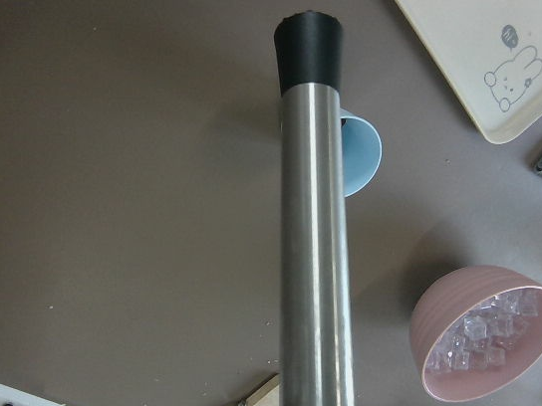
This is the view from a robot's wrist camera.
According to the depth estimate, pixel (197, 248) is 492 mm from the camera.
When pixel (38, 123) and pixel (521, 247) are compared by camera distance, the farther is pixel (521, 247).
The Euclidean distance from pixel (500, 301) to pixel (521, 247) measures 101 mm.
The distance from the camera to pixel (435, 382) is 602 mm.
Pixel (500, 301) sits 581 mm from the camera.
